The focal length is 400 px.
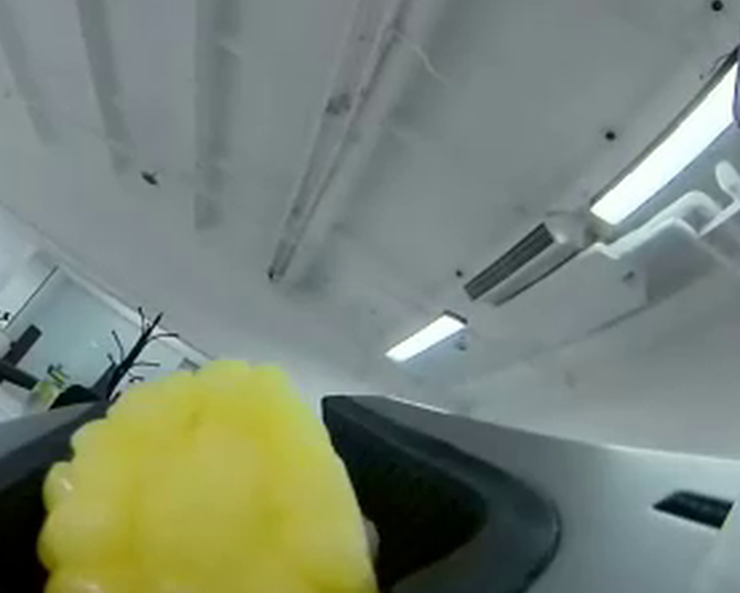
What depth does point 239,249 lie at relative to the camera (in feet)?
16.46

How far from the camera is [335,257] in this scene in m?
4.31

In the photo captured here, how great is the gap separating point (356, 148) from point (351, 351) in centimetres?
287.3

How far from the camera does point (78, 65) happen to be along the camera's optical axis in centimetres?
298.6

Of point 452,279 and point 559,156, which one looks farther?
point 452,279

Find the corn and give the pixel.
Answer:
[209, 556]

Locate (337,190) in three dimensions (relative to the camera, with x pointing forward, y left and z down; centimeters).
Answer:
(323.6, 23.3, -84.6)

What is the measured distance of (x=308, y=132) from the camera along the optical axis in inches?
120.98

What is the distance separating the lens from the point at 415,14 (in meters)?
1.87

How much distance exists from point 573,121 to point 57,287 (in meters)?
6.57

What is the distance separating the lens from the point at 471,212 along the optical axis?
311.0 cm

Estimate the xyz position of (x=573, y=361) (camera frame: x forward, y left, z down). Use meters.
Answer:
(3.720, -1.790, 0.602)

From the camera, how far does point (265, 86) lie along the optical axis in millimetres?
2779

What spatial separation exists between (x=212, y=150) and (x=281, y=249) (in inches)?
52.09

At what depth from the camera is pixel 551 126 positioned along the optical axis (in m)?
2.32

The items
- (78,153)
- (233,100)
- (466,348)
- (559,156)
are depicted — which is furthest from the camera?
(78,153)

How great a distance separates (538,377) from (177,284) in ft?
13.44

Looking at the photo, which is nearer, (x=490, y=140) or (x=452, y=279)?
(x=490, y=140)
